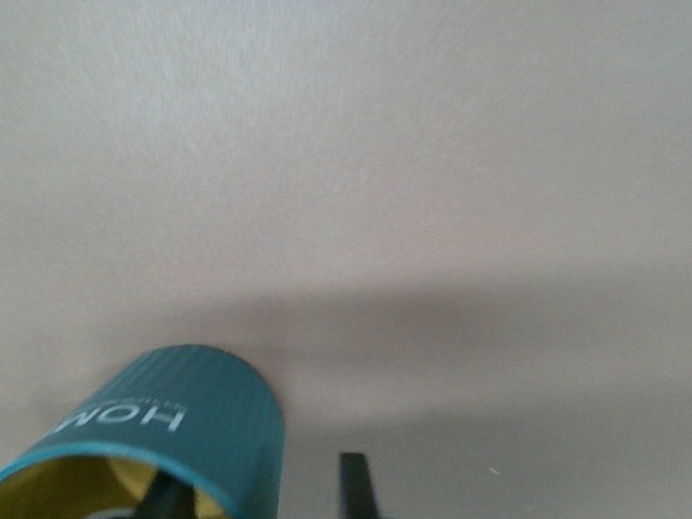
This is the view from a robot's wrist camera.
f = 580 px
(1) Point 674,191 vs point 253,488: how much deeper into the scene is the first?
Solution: By about 0.073 meters.
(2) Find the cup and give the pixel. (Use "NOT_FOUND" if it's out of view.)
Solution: 176,474
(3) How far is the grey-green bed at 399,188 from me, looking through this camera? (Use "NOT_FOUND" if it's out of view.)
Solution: NOT_FOUND
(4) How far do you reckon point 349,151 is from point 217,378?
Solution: The distance is about 0.097 meters.
